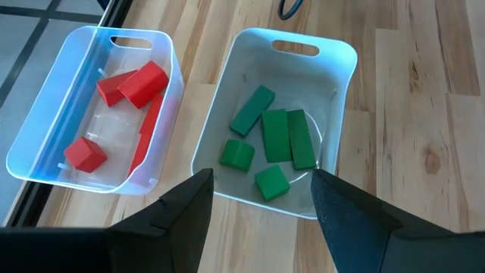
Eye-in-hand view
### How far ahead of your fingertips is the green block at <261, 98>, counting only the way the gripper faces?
22.8 centimeters

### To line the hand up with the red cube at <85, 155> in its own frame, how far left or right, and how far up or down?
left: 20.5 centimeters and down: 6.5 centimeters

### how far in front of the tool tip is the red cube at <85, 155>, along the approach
17.5 centimeters

